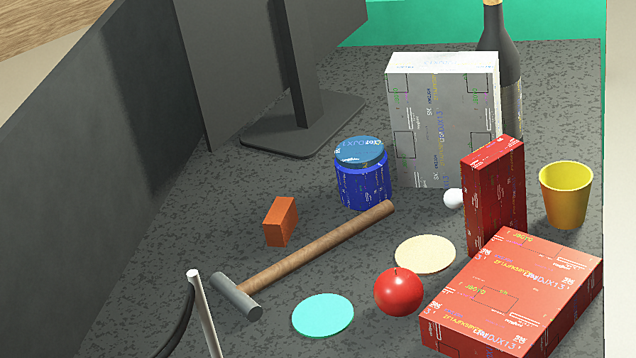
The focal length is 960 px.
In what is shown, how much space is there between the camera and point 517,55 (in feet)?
5.03

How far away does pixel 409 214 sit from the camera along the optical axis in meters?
1.55

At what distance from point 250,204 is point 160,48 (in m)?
0.31

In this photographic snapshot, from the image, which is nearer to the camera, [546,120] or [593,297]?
[593,297]

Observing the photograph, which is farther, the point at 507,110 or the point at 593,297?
the point at 507,110

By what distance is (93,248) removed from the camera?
145.1 centimetres

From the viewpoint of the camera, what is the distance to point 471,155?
1.35m

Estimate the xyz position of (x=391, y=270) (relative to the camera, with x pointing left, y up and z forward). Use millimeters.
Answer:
(-103, -128, 1348)

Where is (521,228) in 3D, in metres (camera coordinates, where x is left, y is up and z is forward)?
(-0.303, -0.073, 1.435)

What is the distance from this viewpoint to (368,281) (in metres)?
1.43

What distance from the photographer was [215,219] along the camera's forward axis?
1.62 metres

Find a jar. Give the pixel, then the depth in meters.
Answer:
(363, 172), 1.528 meters

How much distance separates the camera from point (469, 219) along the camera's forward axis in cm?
139.6

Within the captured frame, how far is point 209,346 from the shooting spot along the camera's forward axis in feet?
3.78

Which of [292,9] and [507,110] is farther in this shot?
[292,9]

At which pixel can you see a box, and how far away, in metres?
(512, 299), 1.274 metres

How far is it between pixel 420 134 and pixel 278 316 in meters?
0.38

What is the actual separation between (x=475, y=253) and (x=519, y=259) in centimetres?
10.1

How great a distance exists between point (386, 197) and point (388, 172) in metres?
0.04
